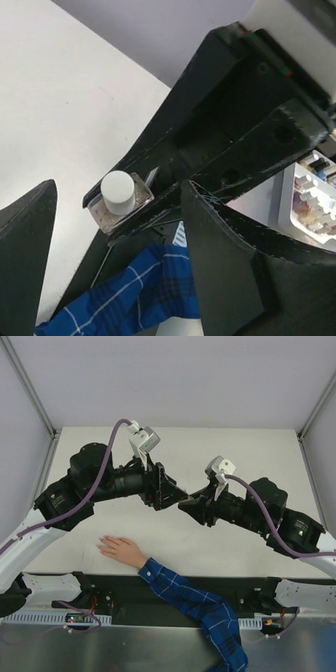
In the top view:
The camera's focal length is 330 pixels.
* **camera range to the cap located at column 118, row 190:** 0.17 m.
